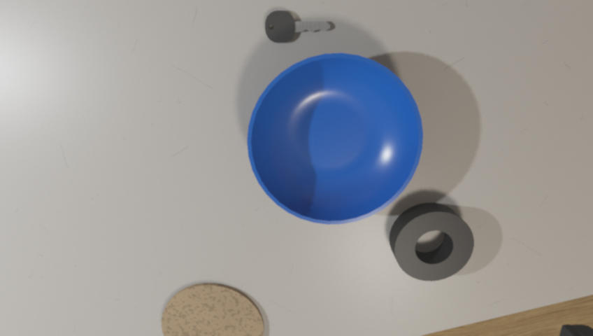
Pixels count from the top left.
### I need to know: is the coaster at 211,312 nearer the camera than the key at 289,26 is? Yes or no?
No.

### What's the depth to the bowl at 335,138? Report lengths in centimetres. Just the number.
28

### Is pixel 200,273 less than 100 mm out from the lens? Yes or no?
No.

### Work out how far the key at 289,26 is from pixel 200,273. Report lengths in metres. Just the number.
0.23

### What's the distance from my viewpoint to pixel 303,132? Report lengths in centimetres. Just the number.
28

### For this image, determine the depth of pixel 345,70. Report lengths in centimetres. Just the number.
25

